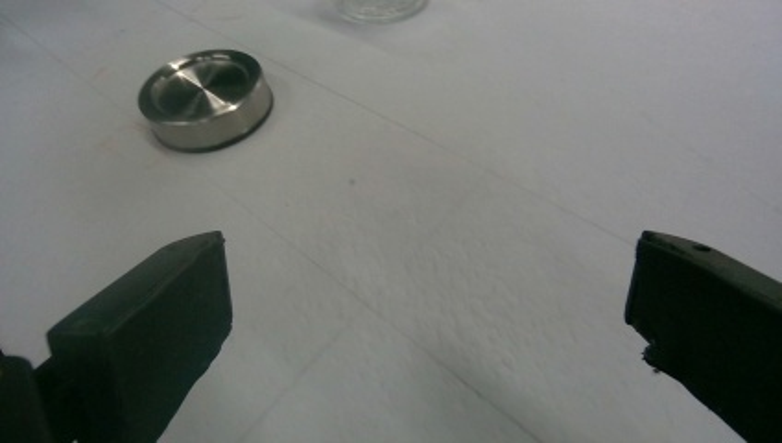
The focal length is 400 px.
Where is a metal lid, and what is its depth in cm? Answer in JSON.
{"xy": [205, 98], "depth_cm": 22.8}
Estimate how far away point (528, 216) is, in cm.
18.9
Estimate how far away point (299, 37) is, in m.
0.291
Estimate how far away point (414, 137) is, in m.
0.224
